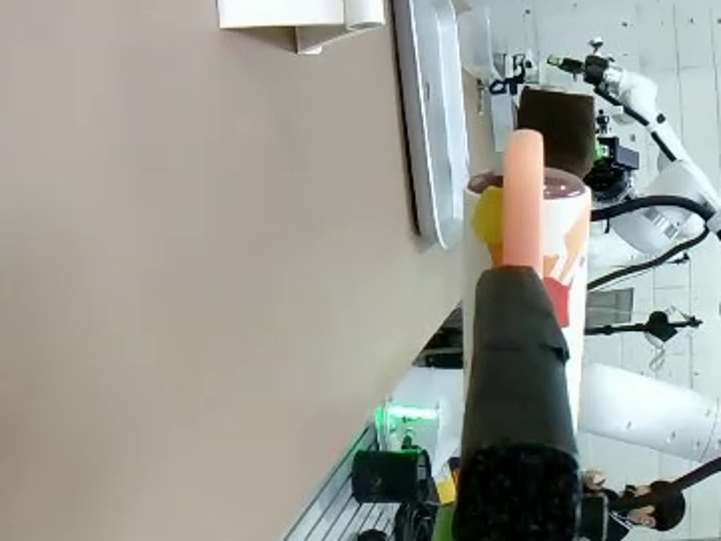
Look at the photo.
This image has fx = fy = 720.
Give me the direct distance from the spot at pixel column 172, row 282 to the spot at pixel column 566, row 10. Measure in mm. Number only. -> 4000
From this vantage point, how far off is the spot at pixel column 172, row 282, in mm? Number only. -> 381
Camera distance of the lint roller near column 524, row 204, in mm? Number only. -> 187
How far away from the viewer does the spot at pixel column 318, row 538 sit, in mm? Number only. -> 869
Is the spot at pixel column 634, row 24 out past 2000 mm from the camera? Write 1 for yes and 0 for no. -> 1
What's the 3D distance the lint roller near column 524, row 204 to the spot at pixel column 318, row 538, in mm? Number only. -> 774
